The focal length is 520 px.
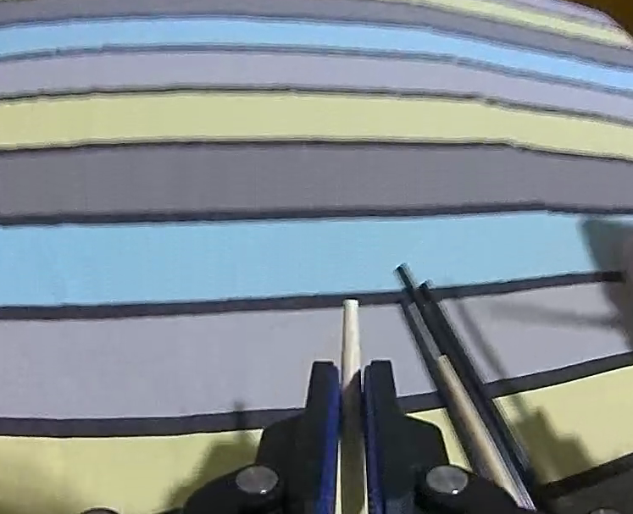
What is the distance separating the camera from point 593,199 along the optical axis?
30.5cm

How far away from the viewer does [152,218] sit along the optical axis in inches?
9.50

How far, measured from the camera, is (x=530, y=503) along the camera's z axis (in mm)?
182

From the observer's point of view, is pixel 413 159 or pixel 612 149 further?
pixel 612 149

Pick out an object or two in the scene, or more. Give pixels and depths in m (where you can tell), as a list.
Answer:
- striped cloth (185,186): 0.256 m
- pale wooden chopstick (352,328)

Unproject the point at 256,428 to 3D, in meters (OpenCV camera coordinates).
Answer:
(-0.023, 0.065, 0.191)

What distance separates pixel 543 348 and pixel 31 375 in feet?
0.747

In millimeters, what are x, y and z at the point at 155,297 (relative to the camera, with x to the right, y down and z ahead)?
(-69, 18, 216)

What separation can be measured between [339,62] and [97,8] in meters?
0.199

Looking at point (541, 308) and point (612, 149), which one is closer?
point (541, 308)

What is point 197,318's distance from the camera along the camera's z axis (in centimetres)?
21.4

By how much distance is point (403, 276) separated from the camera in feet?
0.797

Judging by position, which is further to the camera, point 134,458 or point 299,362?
point 299,362

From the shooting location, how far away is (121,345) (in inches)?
7.90

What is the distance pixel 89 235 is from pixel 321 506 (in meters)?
0.192

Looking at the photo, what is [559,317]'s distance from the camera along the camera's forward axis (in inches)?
9.58

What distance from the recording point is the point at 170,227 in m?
0.240

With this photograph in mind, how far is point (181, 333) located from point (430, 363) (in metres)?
0.105
